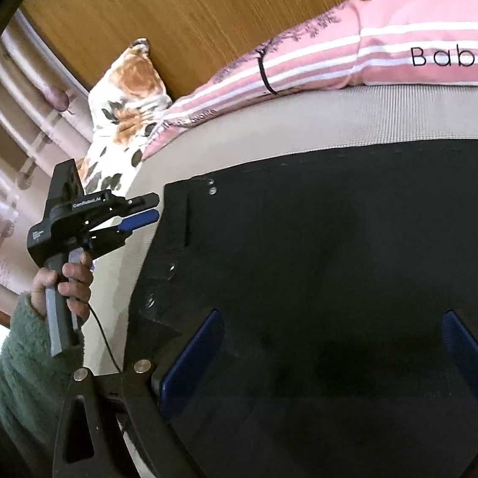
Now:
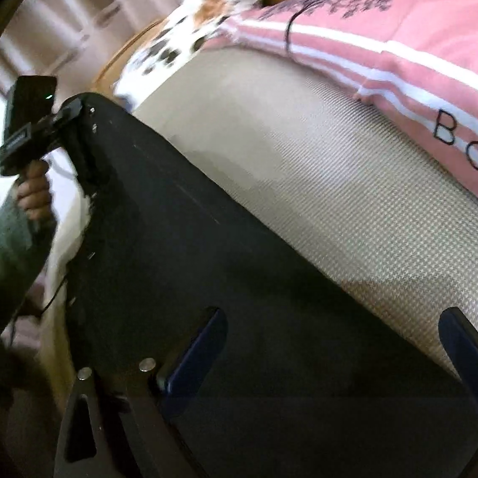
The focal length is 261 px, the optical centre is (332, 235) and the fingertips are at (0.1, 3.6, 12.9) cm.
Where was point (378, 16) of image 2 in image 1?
[338, 26]
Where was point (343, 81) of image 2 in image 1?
[332, 77]
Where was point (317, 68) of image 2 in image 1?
[301, 84]
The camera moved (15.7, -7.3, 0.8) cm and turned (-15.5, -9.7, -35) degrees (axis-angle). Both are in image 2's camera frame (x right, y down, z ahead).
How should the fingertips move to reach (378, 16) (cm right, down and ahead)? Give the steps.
Same point in image 1: (338, 26)
Lens distortion: too large to triangulate
Depth by eye ≈ 13.6 cm
Right of the camera ≈ 3.3 cm
Down from the camera ≈ -15.8 cm
Offset = (right, down, depth) - fingertips = (3.3, -15.8, 13.6) - (0.1, 3.6, 12.9) = (3.2, -19.4, 0.7) cm
Between the fingers? no
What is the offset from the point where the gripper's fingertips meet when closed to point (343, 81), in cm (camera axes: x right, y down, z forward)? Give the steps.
Same point in image 1: (332, 77)
Lens distortion: too large to triangulate
Depth by eye ≈ 19.7 cm
Right of the camera ≈ 1.0 cm
Down from the camera ≈ -13.3 cm
Offset = (right, down, depth) - fingertips = (1.0, -13.3, 19.7) - (0.1, 3.6, 12.9) = (0.9, -16.9, 6.8) cm
Between the fingers? no
